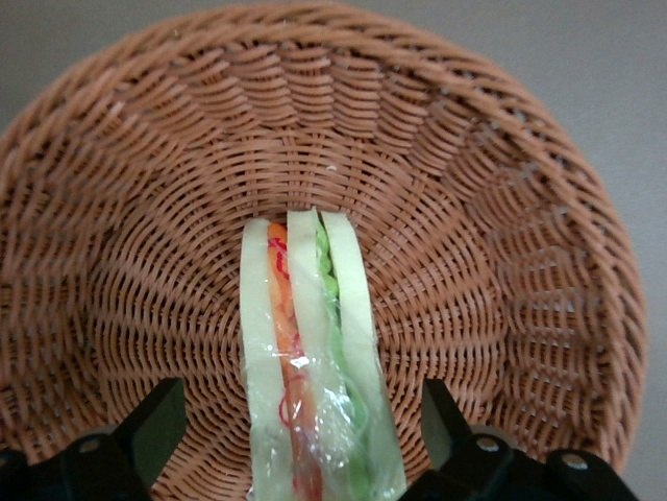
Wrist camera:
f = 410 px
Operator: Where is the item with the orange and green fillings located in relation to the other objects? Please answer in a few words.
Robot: Inside the wicker basket.
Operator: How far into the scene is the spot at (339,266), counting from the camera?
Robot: The spot at (339,266) sits about 16.1 cm away.
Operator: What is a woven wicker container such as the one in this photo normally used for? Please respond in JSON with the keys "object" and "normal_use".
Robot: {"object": "wicker basket", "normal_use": "holding, carrying or serving items such as food"}
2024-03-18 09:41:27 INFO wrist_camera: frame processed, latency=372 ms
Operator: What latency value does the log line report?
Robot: 372 ms
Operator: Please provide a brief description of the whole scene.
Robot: A sandwich in clear plastic wrapping, with orange and green fillings between pale slices, lies in a round, reddish-brown wicker basket. The basket rests on a plain grey surface. Two dark gripper fingers extend into view from the lower left and lower right.
